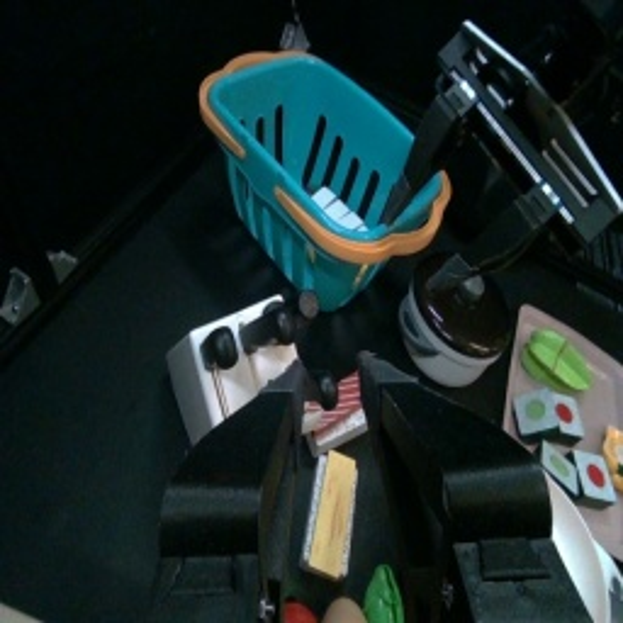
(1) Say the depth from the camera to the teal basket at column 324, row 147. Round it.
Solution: That's 51 centimetres.
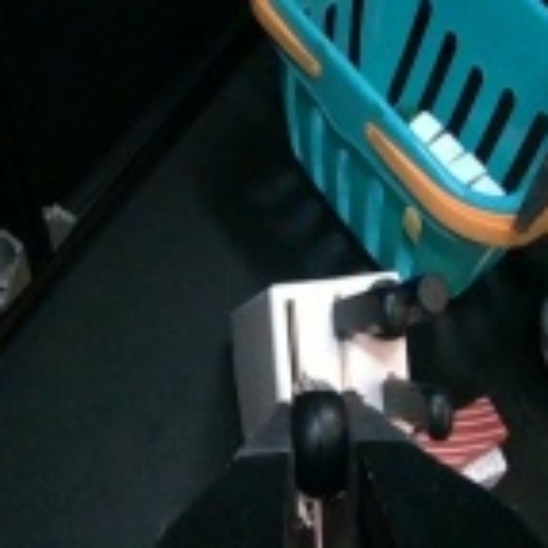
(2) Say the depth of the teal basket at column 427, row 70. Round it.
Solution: That's 53 centimetres.
